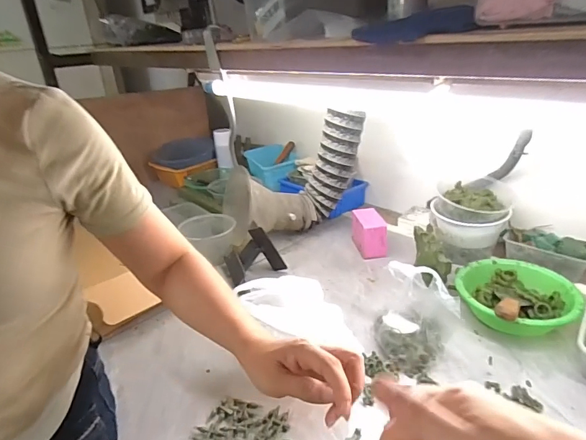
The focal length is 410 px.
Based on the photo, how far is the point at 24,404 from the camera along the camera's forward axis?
1.525 ft

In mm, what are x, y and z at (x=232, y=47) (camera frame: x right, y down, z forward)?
(-119, -339, 806)

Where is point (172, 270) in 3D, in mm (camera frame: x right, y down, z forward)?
(-152, 64, 519)

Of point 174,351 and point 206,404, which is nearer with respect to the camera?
point 206,404

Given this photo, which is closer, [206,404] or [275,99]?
[206,404]

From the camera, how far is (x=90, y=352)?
1.883 ft

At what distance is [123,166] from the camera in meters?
0.49

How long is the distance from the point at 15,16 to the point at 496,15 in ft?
6.61

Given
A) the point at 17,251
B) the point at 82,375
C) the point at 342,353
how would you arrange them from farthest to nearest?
the point at 82,375
the point at 17,251
the point at 342,353

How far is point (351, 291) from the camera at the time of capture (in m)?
0.88

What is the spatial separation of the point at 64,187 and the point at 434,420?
1.344 feet

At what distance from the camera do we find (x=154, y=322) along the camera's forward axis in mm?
832

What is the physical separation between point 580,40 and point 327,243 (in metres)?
0.74

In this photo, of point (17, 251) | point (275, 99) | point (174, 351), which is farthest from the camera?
point (275, 99)

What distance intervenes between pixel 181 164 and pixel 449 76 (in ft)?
4.06

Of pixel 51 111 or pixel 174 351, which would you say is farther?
pixel 174 351

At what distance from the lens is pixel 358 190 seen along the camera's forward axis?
1293 mm

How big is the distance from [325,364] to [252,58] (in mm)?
626

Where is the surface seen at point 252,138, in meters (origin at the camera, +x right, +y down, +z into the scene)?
(-0.158, -0.322, 1.617)

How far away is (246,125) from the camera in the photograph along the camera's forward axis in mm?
1600

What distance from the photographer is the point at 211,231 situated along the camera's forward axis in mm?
1134

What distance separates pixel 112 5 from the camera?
1.86 meters

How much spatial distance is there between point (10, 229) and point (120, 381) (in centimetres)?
38.8
